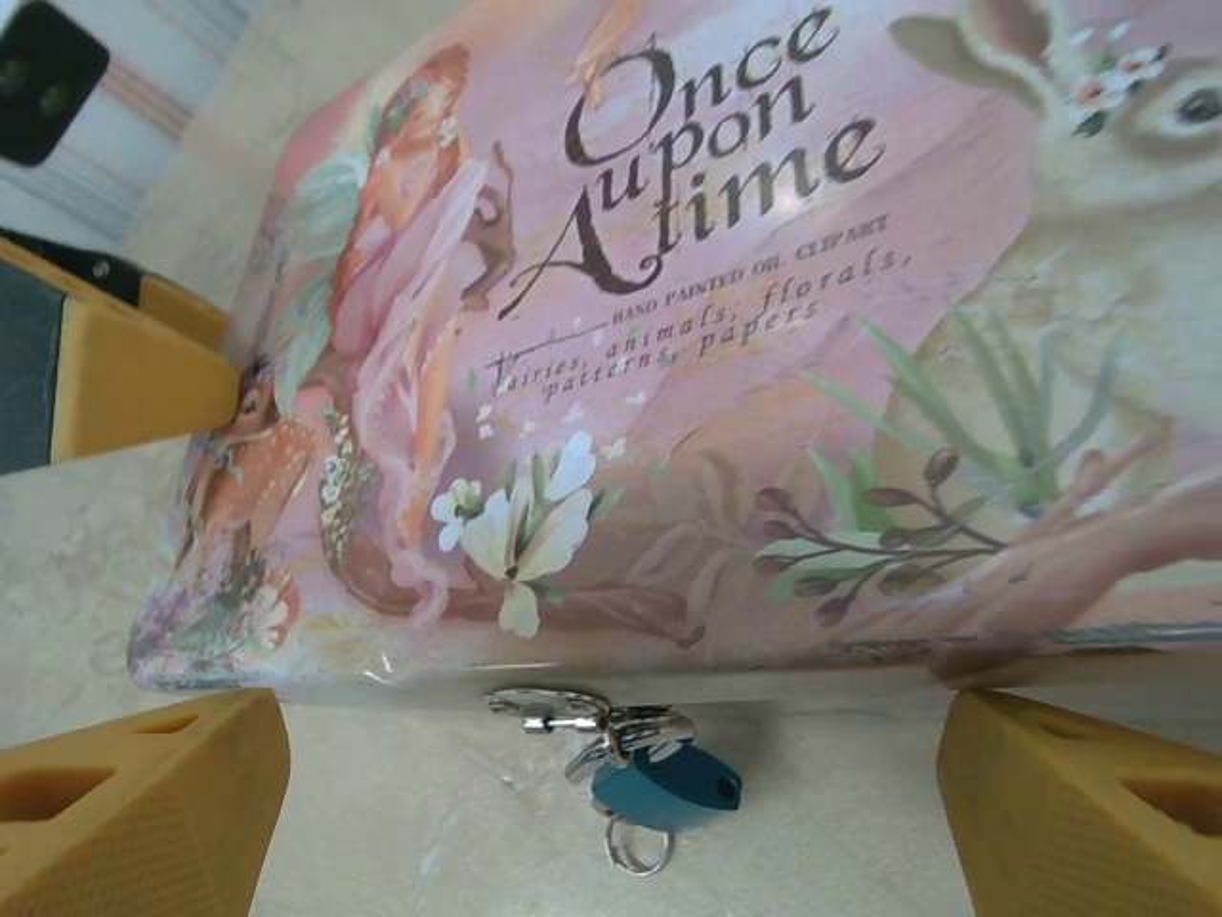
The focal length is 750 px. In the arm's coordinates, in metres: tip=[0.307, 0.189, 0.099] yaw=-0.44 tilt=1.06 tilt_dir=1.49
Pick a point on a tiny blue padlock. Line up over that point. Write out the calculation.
Tiny blue padlock: at (673, 793)
Where the gripper would land: (835, 779)
Offset right in the picture ≈ -0.023 m
Offset up in the picture ≈ -0.004 m
Picture right, in the arm's axes = (cos(yaw), sin(yaw)) = (cos(-0.44), sin(-0.44)) = (0.905, -0.426)
Picture up, in the arm's axes = (-sin(yaw), cos(yaw)) = (0.426, 0.905)
Move = offset right × picture right + offset up × picture up = -0.023 × (0.905, -0.426) + (-0.004) × (0.426, 0.905) = (-0.023, 0.006) m
Target = tip + move = (0.307, 0.189) + (-0.023, 0.006) = (0.284, 0.195) m
Distance to move = √((-0.023)² + 0.006²) = 0.024 m
Lined up before moving (within 0.02 m)? 0.024 ≥ 0.02, so no
